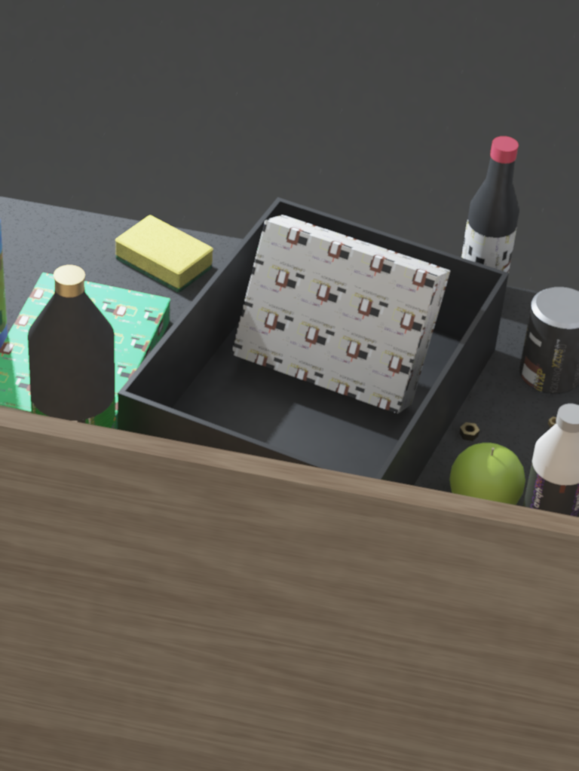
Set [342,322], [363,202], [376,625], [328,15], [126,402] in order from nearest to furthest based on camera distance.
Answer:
[376,625] < [126,402] < [342,322] < [363,202] < [328,15]

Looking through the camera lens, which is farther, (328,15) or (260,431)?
(328,15)

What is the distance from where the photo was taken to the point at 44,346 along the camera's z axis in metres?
1.820

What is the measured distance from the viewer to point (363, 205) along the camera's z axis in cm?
386.4

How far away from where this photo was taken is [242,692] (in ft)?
5.298

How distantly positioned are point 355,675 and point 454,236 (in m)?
2.320

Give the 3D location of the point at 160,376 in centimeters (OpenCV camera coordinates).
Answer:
(-14.4, -1.0, 204.4)

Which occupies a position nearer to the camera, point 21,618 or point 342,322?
point 21,618

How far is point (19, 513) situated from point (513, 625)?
0.416 m

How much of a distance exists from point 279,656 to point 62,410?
1.374ft

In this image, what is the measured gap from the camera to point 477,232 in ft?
7.246

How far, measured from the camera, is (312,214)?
2.217 metres

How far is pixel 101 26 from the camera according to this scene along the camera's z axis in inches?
170.23

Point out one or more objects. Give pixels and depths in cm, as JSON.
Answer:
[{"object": "nut", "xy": [470, 428], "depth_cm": 211.6}, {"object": "bottle", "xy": [556, 467], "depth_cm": 189.7}]

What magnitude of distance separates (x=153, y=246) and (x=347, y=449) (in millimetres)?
399

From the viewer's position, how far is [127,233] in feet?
7.556

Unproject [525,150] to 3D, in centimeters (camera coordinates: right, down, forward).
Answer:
(52.2, -52.0, 404.8)

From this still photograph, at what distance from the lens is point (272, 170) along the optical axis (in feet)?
12.916
